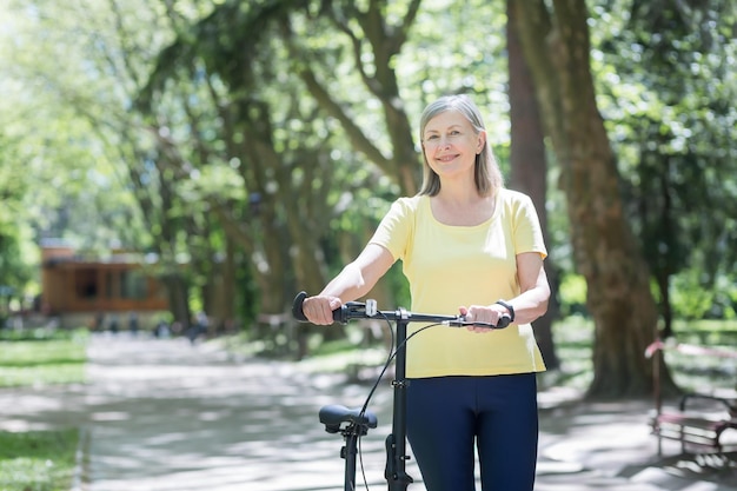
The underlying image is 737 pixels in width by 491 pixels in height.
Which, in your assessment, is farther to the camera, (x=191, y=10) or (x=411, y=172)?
(x=191, y=10)

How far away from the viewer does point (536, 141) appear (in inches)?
840

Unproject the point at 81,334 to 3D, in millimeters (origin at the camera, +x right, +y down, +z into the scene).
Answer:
(-16092, 5023, 70500)

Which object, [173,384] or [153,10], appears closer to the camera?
[173,384]

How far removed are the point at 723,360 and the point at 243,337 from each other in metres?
22.2

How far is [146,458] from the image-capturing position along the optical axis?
13.0 meters

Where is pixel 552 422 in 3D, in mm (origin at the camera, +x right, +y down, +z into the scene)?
(2151, 2062, 14664)

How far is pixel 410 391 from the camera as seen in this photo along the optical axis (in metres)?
4.25

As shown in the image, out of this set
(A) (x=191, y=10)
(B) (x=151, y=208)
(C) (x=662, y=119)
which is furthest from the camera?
(B) (x=151, y=208)

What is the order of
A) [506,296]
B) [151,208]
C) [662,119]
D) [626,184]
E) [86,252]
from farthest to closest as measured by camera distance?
[86,252], [151,208], [626,184], [662,119], [506,296]

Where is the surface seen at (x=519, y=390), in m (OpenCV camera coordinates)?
(0.51, 0.48, 4.20)

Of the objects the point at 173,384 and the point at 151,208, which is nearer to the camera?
the point at 173,384

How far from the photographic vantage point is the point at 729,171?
1027 inches

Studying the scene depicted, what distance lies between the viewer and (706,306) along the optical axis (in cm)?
4272

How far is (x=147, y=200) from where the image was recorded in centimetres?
5766

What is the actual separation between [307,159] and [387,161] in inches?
542

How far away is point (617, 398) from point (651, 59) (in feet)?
21.3

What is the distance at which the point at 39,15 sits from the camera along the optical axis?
42.2 meters

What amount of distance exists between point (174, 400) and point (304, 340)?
10846 millimetres

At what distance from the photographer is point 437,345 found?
4230mm

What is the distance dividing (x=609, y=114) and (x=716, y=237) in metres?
6.62

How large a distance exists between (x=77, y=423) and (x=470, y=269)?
46.3ft

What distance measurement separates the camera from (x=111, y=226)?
72.6m
